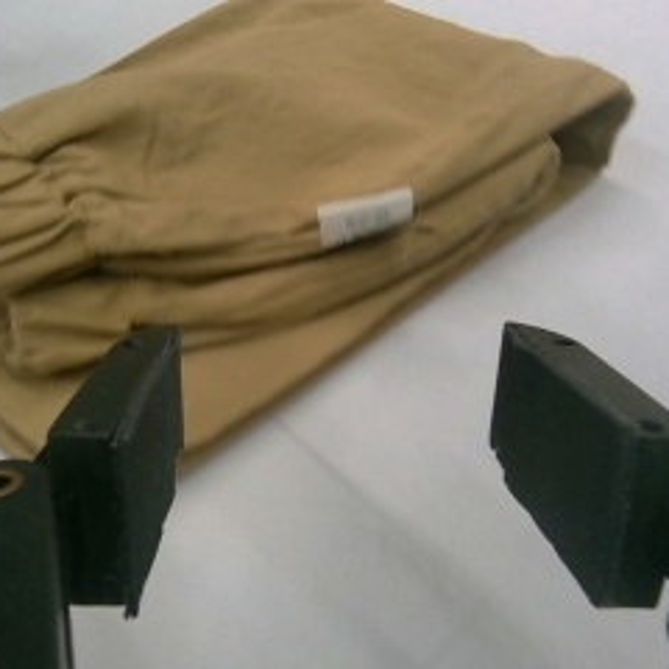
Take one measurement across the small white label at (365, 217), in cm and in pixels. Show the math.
Real size ≈ 2.7 cm
Endpoints: (321, 227), (414, 207)
Size in the image = sqrt((414 - 321)^2 + (227 - 207)^2) = 95 px
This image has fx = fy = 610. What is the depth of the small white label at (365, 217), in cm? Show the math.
Depth = focal length * real size / size in the image = 610 * 2.7 / 95 = 17.3 cm
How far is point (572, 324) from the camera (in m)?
0.180
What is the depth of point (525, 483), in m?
0.092
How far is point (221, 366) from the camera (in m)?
0.177
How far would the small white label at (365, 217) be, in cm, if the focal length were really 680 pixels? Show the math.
Depth = focal length * real size / size in the image = 680 * 2.7 / 95 = 19.3 cm
